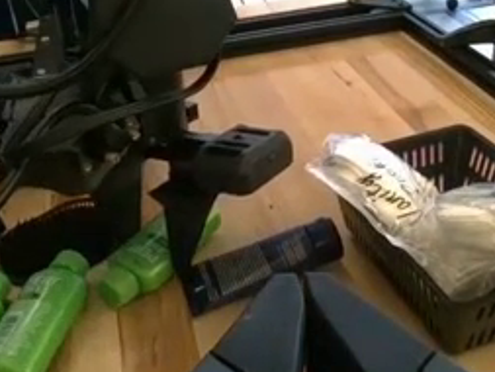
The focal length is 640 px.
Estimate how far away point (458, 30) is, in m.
0.651
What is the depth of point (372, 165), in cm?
37.0
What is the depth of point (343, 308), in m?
0.089
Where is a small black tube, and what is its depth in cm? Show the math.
Pixel: (222, 280)
Opposite edges: (186, 294), (339, 234)
Size in pixels = √((339 - 186)² + (294 - 234)²) = 164 px
Actual size ≈ 10.2 cm
Distance from the camera = focal length × actual size / size in pixels = 640 × 10.2 / 164 = 39.8 cm
